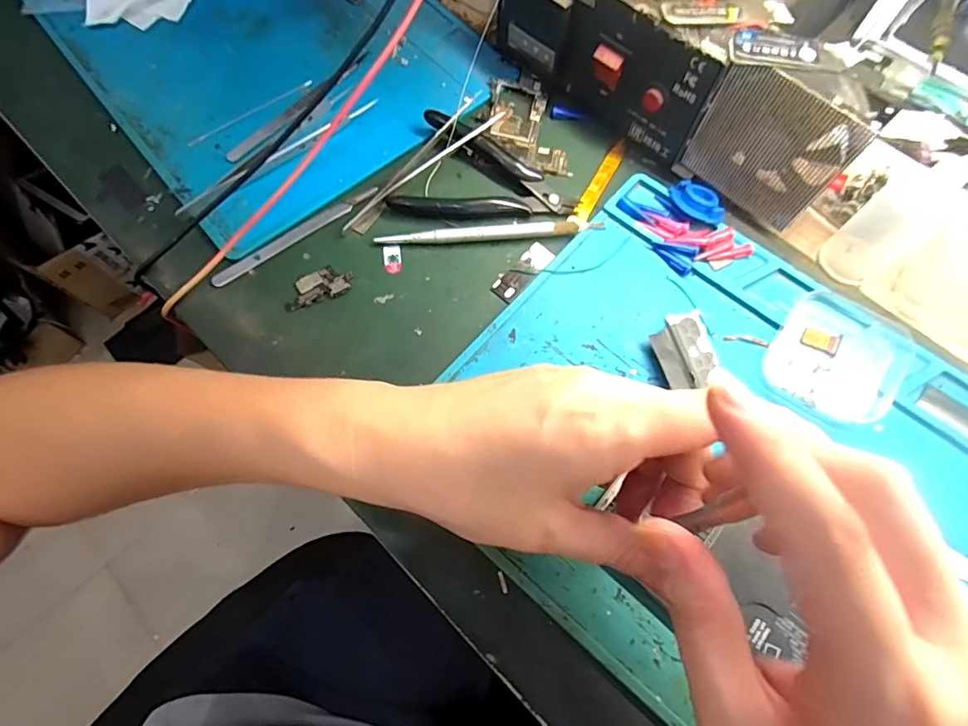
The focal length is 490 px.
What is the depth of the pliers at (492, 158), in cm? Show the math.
Opposite edges: (385, 199), (575, 203)
Real size parallel to the image plane ≈ 12.6 cm
Apparent size = √((575 − 385)² + (203 − 199)²) = 190 px
Depth = focal length × real size ÷ apparent size = 490 × 12.6 ÷ 190 = 32.5 cm
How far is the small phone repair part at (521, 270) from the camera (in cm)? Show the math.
Opposite edges: (497, 296), (546, 247)
Real size parallel to the image plane ≈ 4.3 cm
Apparent size = √((546 − 497)² + (296 − 247)²) = 69 px
Depth = focal length × real size ÷ apparent size = 490 × 4.3 ÷ 69 = 30.5 cm
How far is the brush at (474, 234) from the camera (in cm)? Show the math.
Opposite edges: (373, 242), (604, 224)
Real size parallel to the image plane ≈ 14.8 cm
Apparent size = √((604 − 373)² + (242 − 224)²) = 232 px
Depth = focal length × real size ÷ apparent size = 490 × 14.8 ÷ 232 = 31.3 cm
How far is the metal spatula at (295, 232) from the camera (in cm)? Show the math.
Opposite edges: (211, 285), (376, 187)
Real size parallel to the image plane ≈ 12.4 cm
Apparent size = √((376 − 211)² + (285 − 187)²) = 192 px
Depth = focal length × real size ÷ apparent size = 490 × 12.4 ÷ 192 = 31.6 cm
